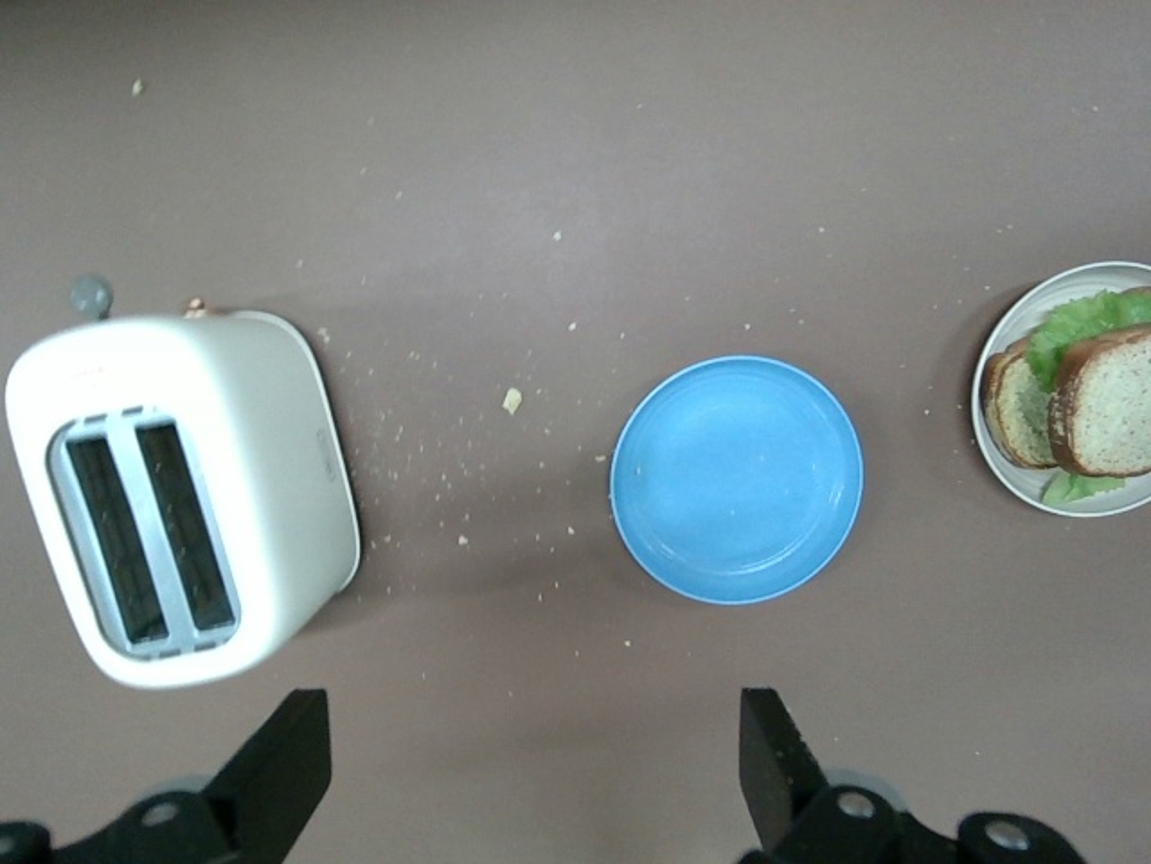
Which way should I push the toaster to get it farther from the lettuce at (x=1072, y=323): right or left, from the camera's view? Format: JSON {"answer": "left"}
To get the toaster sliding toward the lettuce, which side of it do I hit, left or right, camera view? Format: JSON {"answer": "left"}
